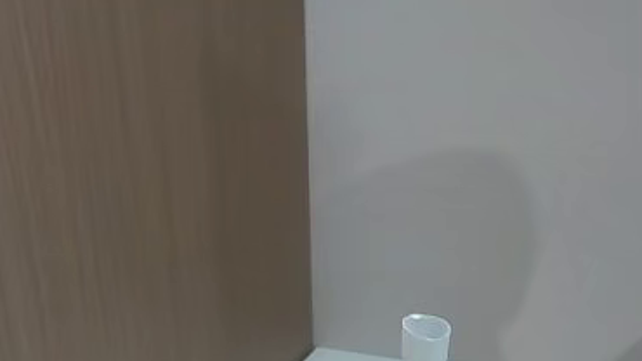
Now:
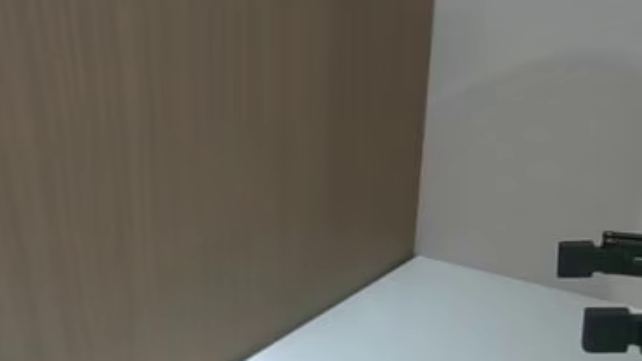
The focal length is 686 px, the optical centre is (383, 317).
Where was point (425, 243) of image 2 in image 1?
[324, 334]
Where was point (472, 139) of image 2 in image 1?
[359, 233]
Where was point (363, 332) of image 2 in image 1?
out of view
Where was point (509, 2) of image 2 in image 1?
[380, 104]
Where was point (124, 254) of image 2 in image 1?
out of view
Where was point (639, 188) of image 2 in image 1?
[523, 268]
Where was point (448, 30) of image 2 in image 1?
[324, 131]
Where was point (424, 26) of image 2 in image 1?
[299, 129]
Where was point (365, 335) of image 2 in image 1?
out of view
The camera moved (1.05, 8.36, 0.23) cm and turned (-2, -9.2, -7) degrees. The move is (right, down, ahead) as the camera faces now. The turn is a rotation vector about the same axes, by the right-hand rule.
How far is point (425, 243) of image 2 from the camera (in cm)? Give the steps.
In image 1: (324, 334)
Lens distortion: small
Without the rotation = (324, 334) rotated by (2, 9.2, 7) degrees = (434, 309)
Disparity in y = 309 - 243 = 66 px
Pixels from centre = 309 - 317 = -8 px
Depth = (focal length * move down - pixels from centre * move ahead) / disparity = (686 * 8.36 - (-8) * 0.23) / 66 = (5734.96 - (-1.84)) / 66 = 5736.8 / 66 = 86.9 cm
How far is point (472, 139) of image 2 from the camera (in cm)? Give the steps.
In image 1: (359, 233)
Lens distortion: small
Without the rotation = (359, 233) rotated by (2, 9.2, 7) degrees = (482, 212)
Disparity in y = 212 - 139 = 73 px
Pixels from centre = 212 - 317 = -105 px
Depth = (focal length * move down - pixels from centre * move ahead) / disparity = (686 * 8.36 - (-105) * 0.23) / 73 = (5734.96 - (-24.15)) / 73 = 5759.11 / 73 = 78.9 cm
